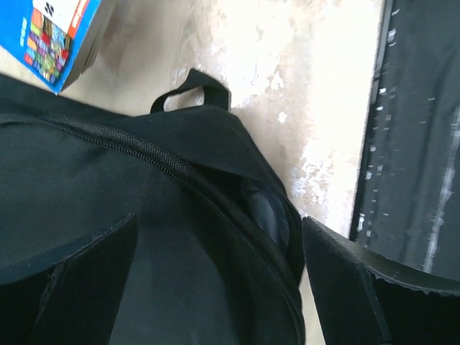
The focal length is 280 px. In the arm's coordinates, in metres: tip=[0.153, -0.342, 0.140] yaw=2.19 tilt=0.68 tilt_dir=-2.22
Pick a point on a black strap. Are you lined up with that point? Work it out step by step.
Black strap: pixel (216, 93)
Spot straight below the gripper: (225, 212)
Gap right in the image ≈ -0.036 m
Gap up in the image ≈ 0.076 m
Image right, in the arm's axes = (cos(yaw), sin(yaw)) = (cos(2.19), sin(2.19)) = (-0.580, 0.814)
Image up, in the arm's axes = (-sin(yaw), cos(yaw)) = (-0.814, -0.580)
Move = gap right · image right + gap up · image up = -0.036 · (-0.580, 0.814) + 0.076 · (-0.814, -0.580) = (-0.041, -0.073) m
Goal = tip + move = (0.153, -0.342) + (-0.041, -0.073) = (0.112, -0.415) m
Distance to move = √((-0.041)² + (-0.073)²) = 0.084 m
Lined up (within 0.02 m)? 0.084 ≥ 0.02, so no
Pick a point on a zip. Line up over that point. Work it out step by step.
Zip: pixel (62, 123)
Spot straight below the gripper: (225, 212)
Gap right in the image ≈ -0.085 m
Gap up in the image ≈ 0.051 m
Image right, in the arm's axes = (cos(yaw), sin(yaw)) = (cos(2.19), sin(2.19)) = (-0.580, 0.814)
Image up, in the arm's axes = (-sin(yaw), cos(yaw)) = (-0.814, -0.580)
Move = gap right · image right + gap up · image up = -0.085 · (-0.580, 0.814) + 0.051 · (-0.814, -0.580) = (0.008, -0.099) m
Goal = tip + move = (0.153, -0.342) + (0.008, -0.099) = (0.161, -0.441) m
Distance to move = √(0.008² + (-0.099)²) = 0.099 m
Lined up already (within 0.02 m)? 0.099 ≥ 0.02, so no
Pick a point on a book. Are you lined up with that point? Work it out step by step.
Book: pixel (53, 36)
Spot straight below the gripper: (225, 212)
Gap right in the image ≈ -0.128 m
Gap up in the image ≈ 0.108 m
Image right, in the arm's axes = (cos(yaw), sin(yaw)) = (cos(2.19), sin(2.19)) = (-0.580, 0.814)
Image up, in the arm's axes = (-sin(yaw), cos(yaw)) = (-0.814, -0.580)
Move = gap right · image right + gap up · image up = -0.128 · (-0.580, 0.814) + 0.108 · (-0.814, -0.580) = (-0.014, -0.167) m
Goal = tip + move = (0.153, -0.342) + (-0.014, -0.167) = (0.139, -0.509) m
Distance to move = √((-0.014)² + (-0.167)²) = 0.168 m
Lined up (within 0.02 m)? 0.168 ≥ 0.02, so no
